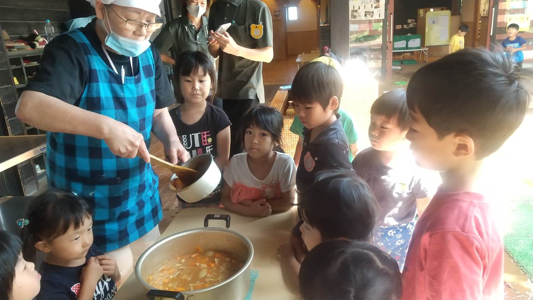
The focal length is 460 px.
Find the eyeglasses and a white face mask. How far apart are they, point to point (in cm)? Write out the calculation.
Eyeglasses: at (139, 24), depth: about 137.4 cm
White face mask: at (125, 42), depth: about 137.5 cm
Difference in the image plane: about 7.0 cm
Depth difference = 137.5 - 137.4 = 0.1 cm
Total distance = sqrt(difference in the image plane^2 + depth difference^2) = sqrt(7.0^2 + 0.1^2) = 7.0 cm
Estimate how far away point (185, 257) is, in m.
1.251
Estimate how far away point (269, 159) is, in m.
1.760
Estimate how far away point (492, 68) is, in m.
0.914
